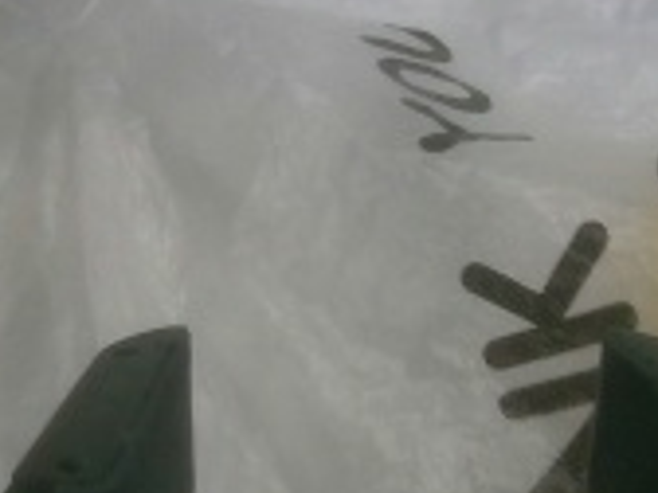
please estimate depth for the spot at column 25, row 491 Answer: 6.9 cm
How much distance separates the camera from the spot at column 189, row 299? Answer: 19.7 cm
Does the spot at column 327, row 33 fall at a range of less than 40 cm from the camera? Answer yes or no. Answer: yes
How far is the spot at column 362, row 213 from me, looking through this camera? Answer: 21.2 cm
the depth at the spot at column 33, row 240? Answer: 20.4 cm
What depth does the camera see the spot at column 131, row 154 at? Answer: 22.0 cm
Work out how far the spot at column 52, row 354 is from the camera's viewpoint. Answer: 18.7 cm
